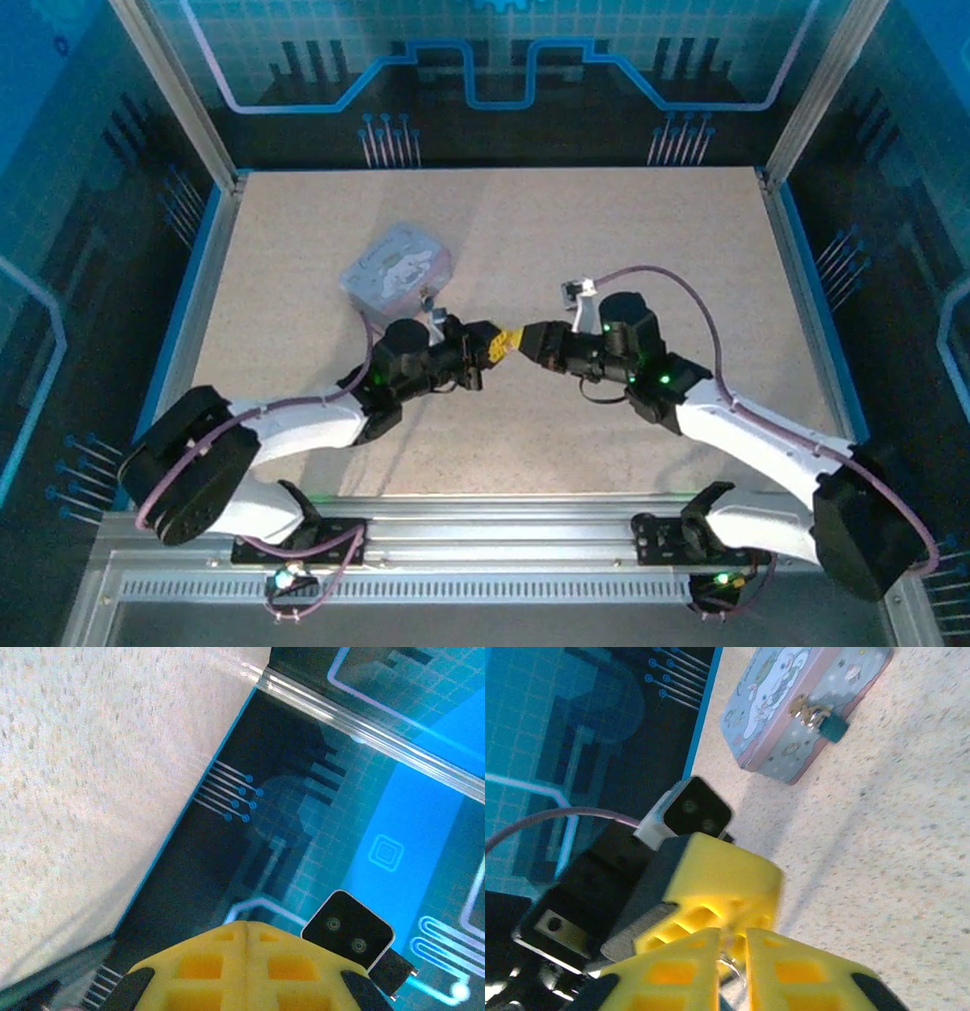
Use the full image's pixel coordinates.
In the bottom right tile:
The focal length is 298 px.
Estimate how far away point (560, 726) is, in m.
0.613
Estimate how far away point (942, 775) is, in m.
0.222
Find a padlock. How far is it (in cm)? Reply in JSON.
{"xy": [813, 713], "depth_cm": 29.6}
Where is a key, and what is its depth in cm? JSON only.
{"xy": [729, 960], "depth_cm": 11.6}
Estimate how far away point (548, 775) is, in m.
0.613
